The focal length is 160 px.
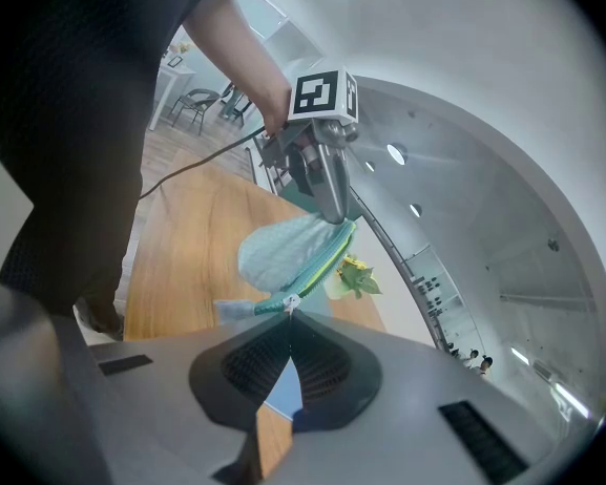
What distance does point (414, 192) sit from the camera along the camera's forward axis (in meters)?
4.25

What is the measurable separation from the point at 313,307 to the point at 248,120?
4091 mm

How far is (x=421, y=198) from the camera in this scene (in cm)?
414.8

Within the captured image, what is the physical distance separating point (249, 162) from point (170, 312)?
2775 millimetres

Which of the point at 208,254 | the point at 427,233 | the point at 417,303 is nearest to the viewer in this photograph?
the point at 208,254

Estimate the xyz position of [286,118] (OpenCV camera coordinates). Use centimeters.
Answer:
(-1.9, -15.6, 16.5)

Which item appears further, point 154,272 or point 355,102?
point 154,272

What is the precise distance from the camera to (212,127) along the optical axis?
6.988 feet

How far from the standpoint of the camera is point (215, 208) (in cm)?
39.0

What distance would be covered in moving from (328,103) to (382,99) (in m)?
4.23

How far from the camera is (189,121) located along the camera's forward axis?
1.71 meters

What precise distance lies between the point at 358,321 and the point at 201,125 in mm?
3113

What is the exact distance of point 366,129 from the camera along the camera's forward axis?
3877 millimetres

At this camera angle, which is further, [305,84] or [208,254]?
[208,254]

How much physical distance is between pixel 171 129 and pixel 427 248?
7.53 meters

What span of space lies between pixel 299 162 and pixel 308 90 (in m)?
0.10

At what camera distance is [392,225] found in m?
5.36

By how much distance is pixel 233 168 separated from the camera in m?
1.96

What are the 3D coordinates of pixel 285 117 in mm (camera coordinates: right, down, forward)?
(-21, -158, 164)

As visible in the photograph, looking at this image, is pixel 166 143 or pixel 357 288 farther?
pixel 166 143

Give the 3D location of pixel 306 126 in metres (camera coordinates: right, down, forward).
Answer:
(0.005, -0.130, 0.151)

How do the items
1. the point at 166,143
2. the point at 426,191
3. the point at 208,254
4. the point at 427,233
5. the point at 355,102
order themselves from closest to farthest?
the point at 355,102
the point at 208,254
the point at 166,143
the point at 426,191
the point at 427,233

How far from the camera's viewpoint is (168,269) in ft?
0.74
